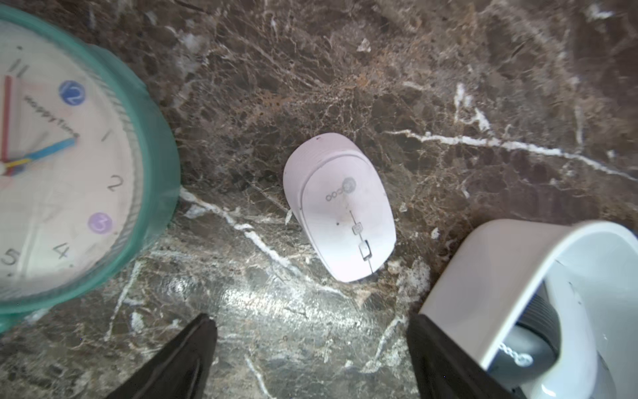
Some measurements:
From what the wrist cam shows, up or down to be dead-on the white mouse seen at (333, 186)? Up
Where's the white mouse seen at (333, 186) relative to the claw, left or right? Right
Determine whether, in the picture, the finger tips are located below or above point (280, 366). Above
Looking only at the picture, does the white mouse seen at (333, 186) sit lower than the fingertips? No
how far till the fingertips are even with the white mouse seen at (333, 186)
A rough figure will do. About 6 cm
